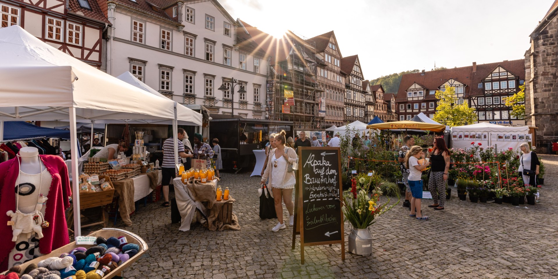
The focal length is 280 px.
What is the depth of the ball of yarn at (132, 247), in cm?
251.4
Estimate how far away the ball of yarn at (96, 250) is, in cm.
241.6
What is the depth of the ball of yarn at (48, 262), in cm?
221.0
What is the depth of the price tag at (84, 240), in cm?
258.8
